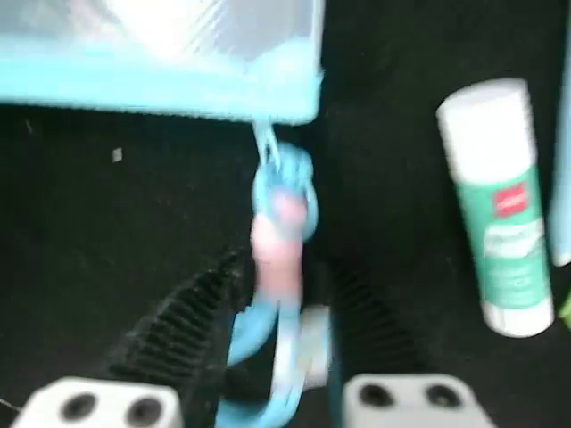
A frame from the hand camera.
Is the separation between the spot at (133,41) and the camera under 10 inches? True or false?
true
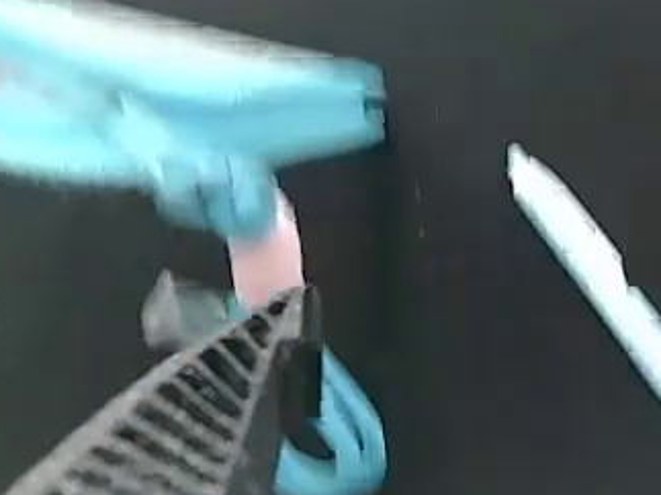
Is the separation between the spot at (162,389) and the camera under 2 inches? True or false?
false
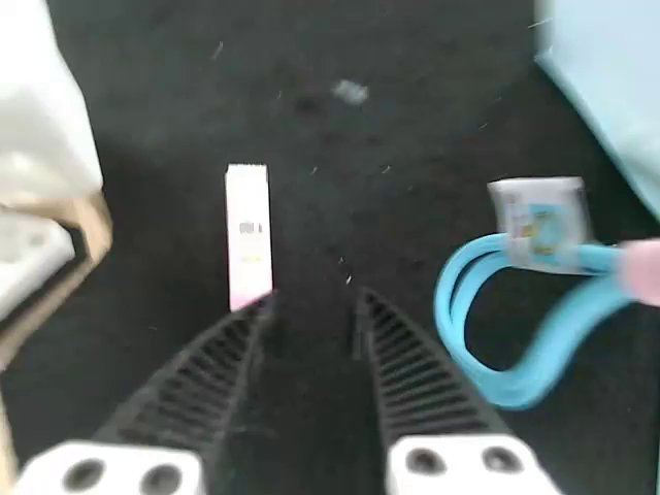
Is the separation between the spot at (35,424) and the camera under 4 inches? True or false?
false
